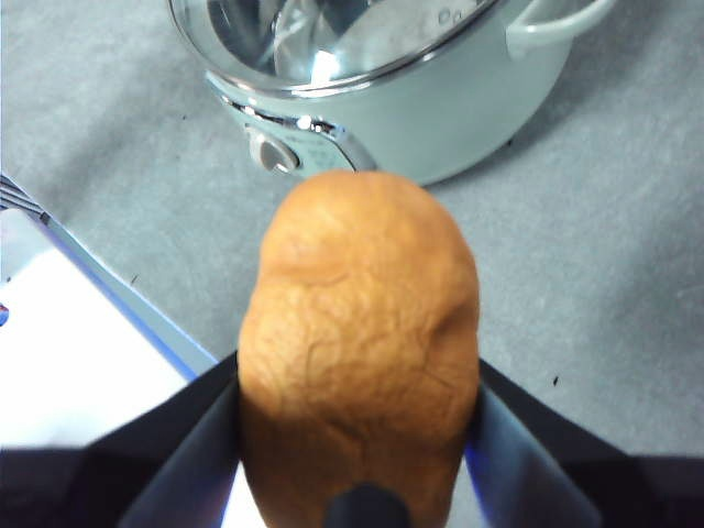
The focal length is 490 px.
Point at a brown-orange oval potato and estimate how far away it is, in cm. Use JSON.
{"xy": [360, 362], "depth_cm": 8.9}
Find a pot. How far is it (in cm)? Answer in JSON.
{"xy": [414, 88], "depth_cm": 25.2}
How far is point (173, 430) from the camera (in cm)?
8.5
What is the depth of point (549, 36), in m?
0.241
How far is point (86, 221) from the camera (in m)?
0.476
